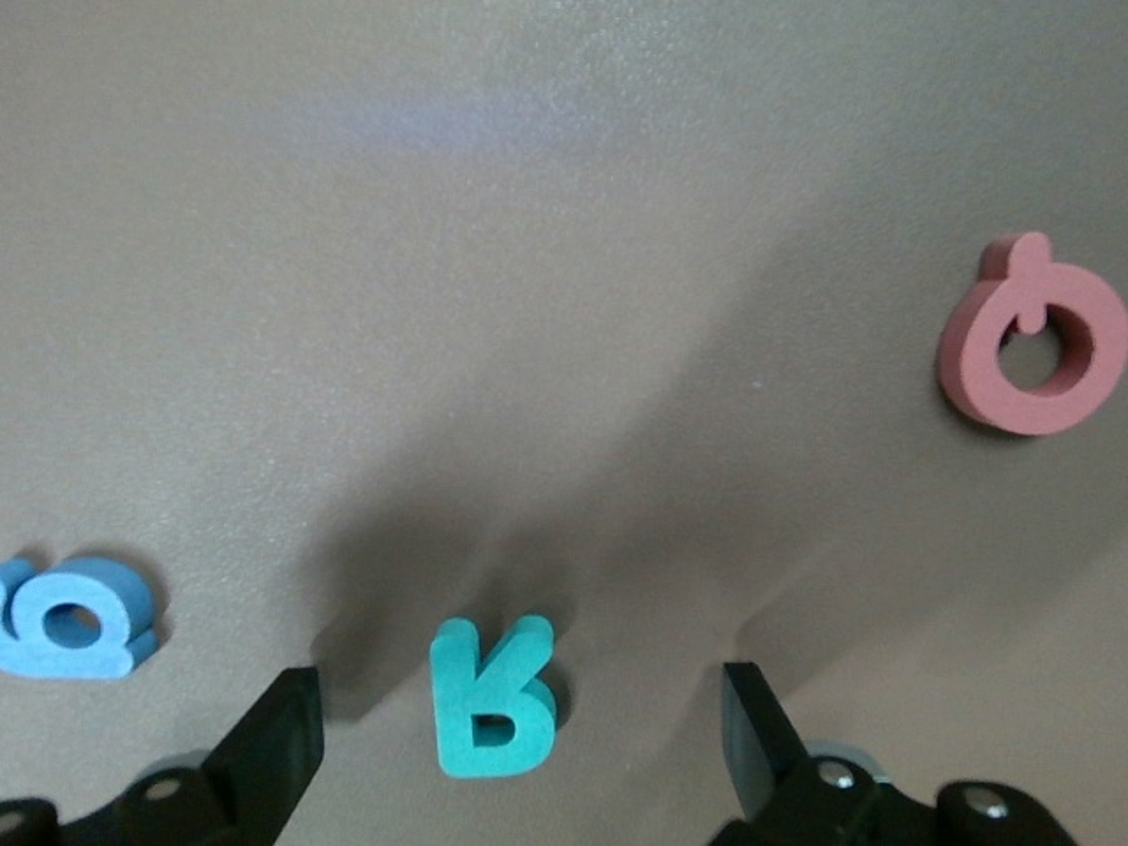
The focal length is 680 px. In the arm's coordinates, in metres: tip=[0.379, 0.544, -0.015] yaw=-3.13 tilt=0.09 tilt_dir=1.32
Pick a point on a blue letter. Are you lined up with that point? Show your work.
Blue letter: at (496, 712)
Where the gripper would land: (523, 673)
Gap right in the picture ≈ -0.004 m
Gap up in the picture ≈ 0.003 m
Picture right, in the arm's axes = (cos(yaw), sin(yaw)) = (cos(-3.13), sin(-3.13)) = (-1.000, -0.012)
Picture up, in the arm's axes = (-sin(yaw), cos(yaw)) = (0.012, -1.000)
Move = gap right * picture right + gap up * picture up = -0.004 * (-1.000, -0.012) + 0.003 * (0.012, -1.000) = (0.004, -0.003) m
Goal = tip + move = (0.379, 0.544) + (0.004, -0.003) = (0.383, 0.541) m
Distance to move = sqrt(0.004^2 + (-0.003)^2) = 0.005 m
Lined up (within 0.02 m)? 0.005 < 0.02, so yes
